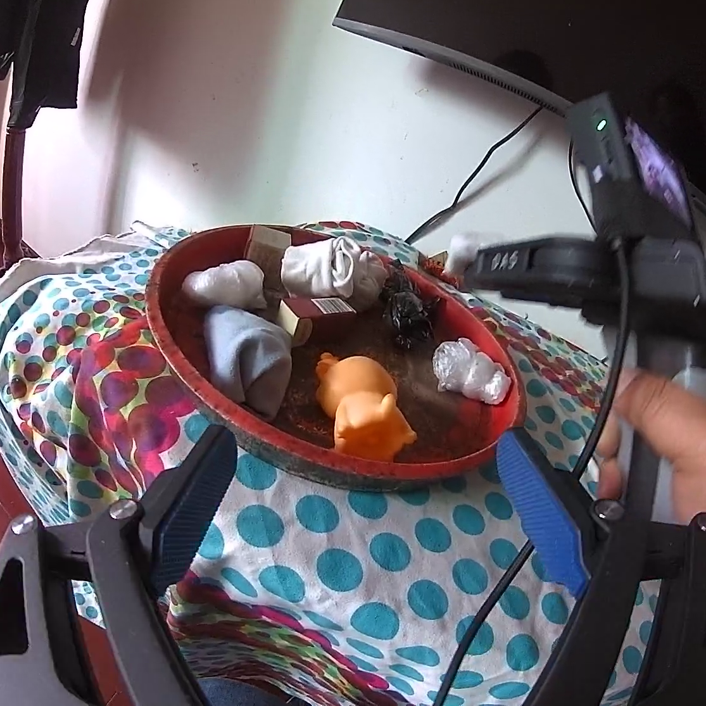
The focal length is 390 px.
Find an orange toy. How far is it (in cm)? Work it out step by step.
Pixel: (356, 392)
Edge pixels: (331, 417), (396, 391)
Size in the image = √((396 − 331)² + (417 − 391)²) = 70 px
Real size ≈ 4.2 cm
Distance = focal length × real size / size in the image = 390 × 4.2 / 70 = 23.4 cm
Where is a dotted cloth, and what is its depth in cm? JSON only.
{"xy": [332, 596], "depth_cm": 15.9}
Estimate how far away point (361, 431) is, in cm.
21.4
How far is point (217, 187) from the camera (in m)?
0.697
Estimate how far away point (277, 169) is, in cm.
64.6
